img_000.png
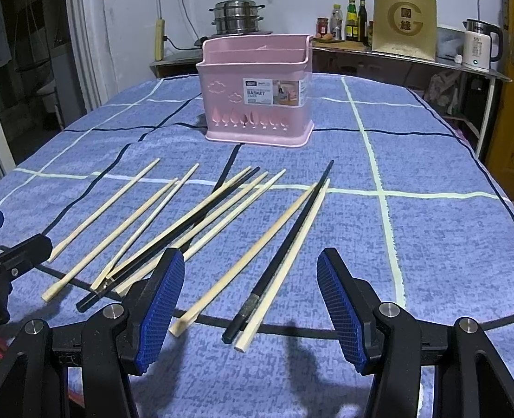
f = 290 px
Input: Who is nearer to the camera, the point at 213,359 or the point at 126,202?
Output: point at 213,359
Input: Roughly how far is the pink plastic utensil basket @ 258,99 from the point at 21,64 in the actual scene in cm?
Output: 344.5
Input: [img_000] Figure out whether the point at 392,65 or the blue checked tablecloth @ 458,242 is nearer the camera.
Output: blue checked tablecloth @ 458,242
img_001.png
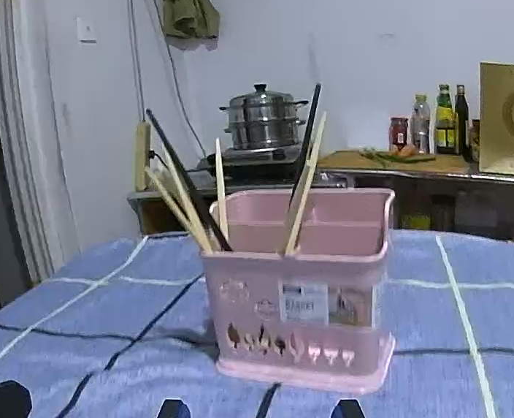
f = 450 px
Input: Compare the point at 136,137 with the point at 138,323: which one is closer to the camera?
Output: point at 138,323
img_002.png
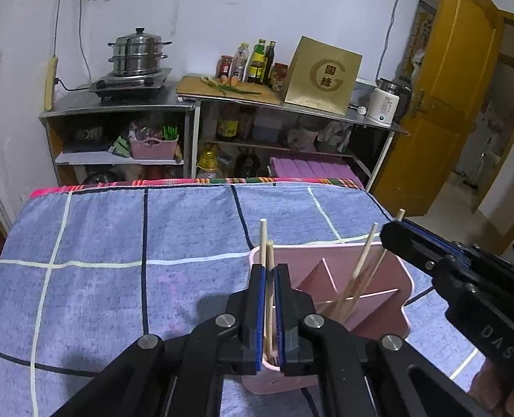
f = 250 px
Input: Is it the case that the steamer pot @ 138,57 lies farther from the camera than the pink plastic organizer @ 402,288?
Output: yes
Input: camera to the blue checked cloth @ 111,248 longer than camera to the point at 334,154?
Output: no
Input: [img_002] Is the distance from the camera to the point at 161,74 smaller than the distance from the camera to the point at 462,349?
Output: no
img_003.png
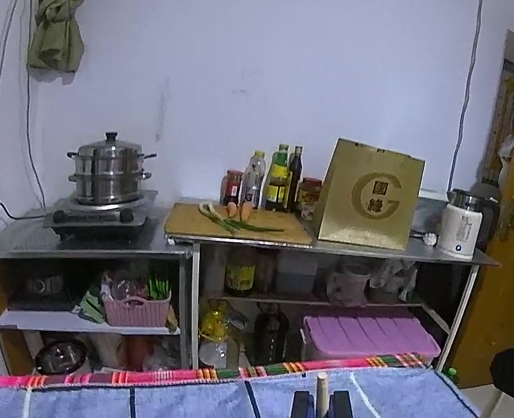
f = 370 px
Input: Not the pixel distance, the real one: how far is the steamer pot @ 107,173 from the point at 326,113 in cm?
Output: 86.7
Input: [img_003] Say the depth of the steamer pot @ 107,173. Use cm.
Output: 111.6
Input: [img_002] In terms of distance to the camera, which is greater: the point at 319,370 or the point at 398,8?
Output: point at 398,8
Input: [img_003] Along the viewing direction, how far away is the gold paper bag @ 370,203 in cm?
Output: 110.4
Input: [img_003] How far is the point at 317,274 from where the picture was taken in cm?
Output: 152.7
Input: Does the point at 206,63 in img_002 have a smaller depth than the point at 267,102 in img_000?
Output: no
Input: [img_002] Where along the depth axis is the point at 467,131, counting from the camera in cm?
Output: 135.1
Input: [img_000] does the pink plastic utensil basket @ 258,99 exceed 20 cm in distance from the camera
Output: yes
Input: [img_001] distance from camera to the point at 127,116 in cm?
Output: 150.8
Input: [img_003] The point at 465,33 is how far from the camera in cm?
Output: 142.4
